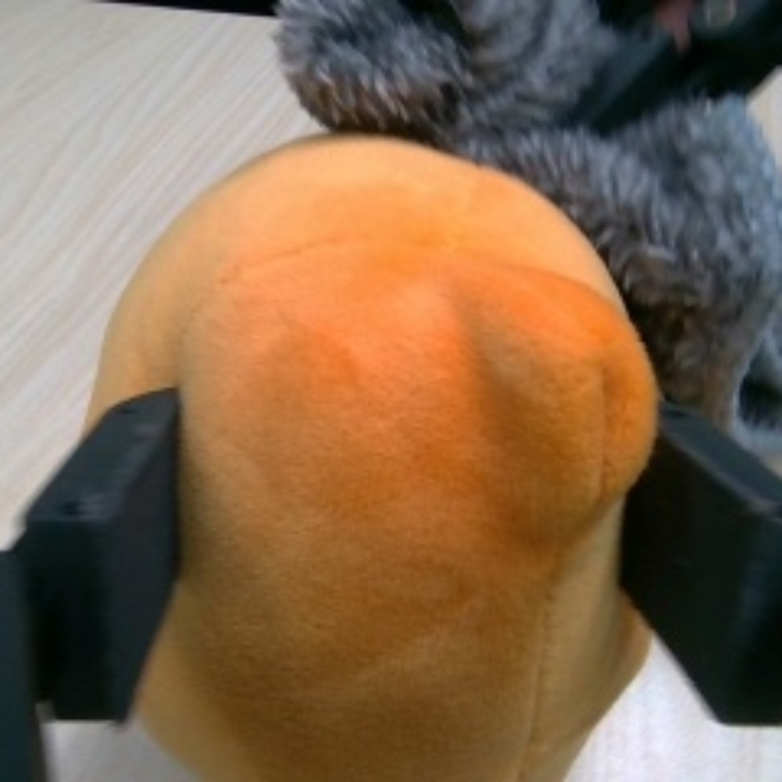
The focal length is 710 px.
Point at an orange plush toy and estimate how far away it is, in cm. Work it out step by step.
Location: (369, 304)
Opposite edges: (180, 459), (646, 459)
Size in the image = 646 - 180 = 466 px
True size ≈ 5.4 cm
Depth = focal length · true size / size in the image = 710 · 5.4 / 466 = 8.2 cm
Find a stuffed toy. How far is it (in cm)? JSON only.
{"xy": [461, 73], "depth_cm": 11.9}
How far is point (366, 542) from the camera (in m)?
0.077
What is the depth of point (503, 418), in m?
0.074
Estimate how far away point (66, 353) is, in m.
0.248
